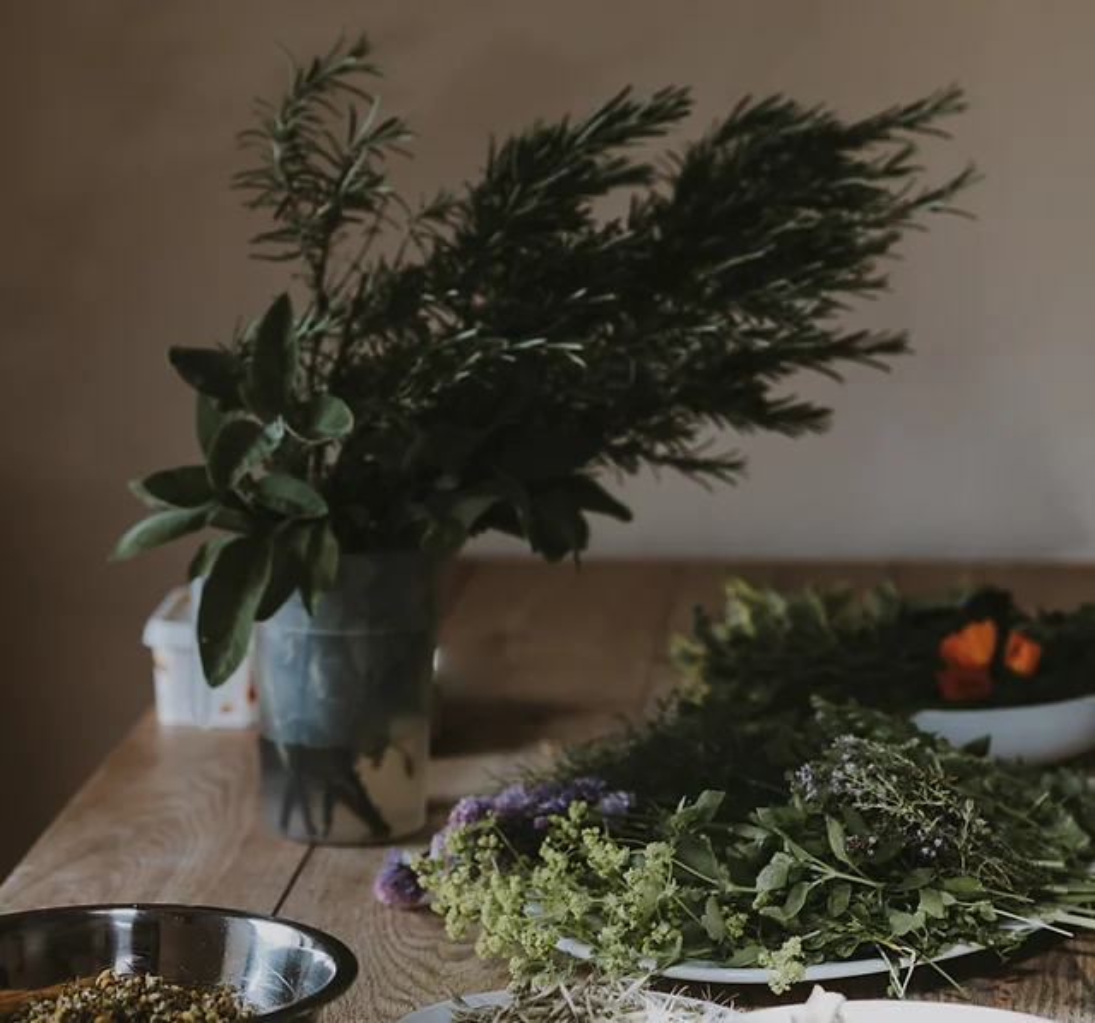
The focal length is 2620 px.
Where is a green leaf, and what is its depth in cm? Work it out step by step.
Pixel: (231, 606)
Opposite edges: (211, 685), (250, 538)
Size in the image = √((250 − 211)² + (685 − 538)²) = 152 px
Real size ≈ 7.5 cm
Depth = focal length × real size / size in the image = 2620 × 7.5 / 152 = 129.3 cm
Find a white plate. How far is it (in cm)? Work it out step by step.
Pixel: (765, 975)
Opposite edges: (556, 945), (974, 952)
Size in the image = √((974 − 556)² + (952 − 945)²) = 418 px
Real size ≈ 18.6 cm
Depth = focal length × real size / size in the image = 2620 × 18.6 / 418 = 116.6 cm
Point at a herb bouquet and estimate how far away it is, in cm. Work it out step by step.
Pixel: (491, 375)
Opposite edges: (197, 628), (957, 94)
Size in the image = √((957 − 197)² + (628 − 94)²) = 929 px
Real size ≈ 48.8 cm
Depth = focal length × real size / size in the image = 2620 × 48.8 / 929 = 137.6 cm
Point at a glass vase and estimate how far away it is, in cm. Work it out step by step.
Pixel: (349, 703)
Opposite edges: (325, 840), (377, 556)
Size in the image = √((377 − 325)² + (840 − 556)²) = 289 px
Real size ≈ 15.2 cm
Depth = focal length × real size / size in the image = 2620 × 15.2 / 289 = 137.8 cm
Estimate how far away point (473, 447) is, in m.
1.355
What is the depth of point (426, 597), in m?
1.383
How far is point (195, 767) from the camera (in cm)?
154.8
